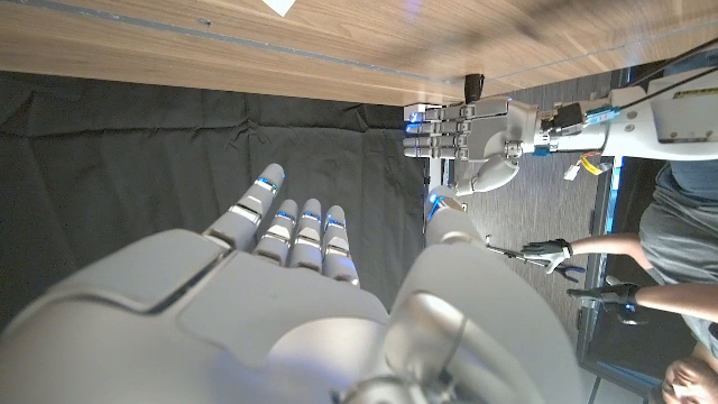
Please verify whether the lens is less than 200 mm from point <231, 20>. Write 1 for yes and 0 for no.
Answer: 0
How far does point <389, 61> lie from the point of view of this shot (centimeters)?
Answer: 43.8 cm
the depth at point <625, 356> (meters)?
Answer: 1.712 m
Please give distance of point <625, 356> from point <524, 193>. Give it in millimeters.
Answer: 1211 mm
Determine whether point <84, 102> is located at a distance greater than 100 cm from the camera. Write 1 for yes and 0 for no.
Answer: 0
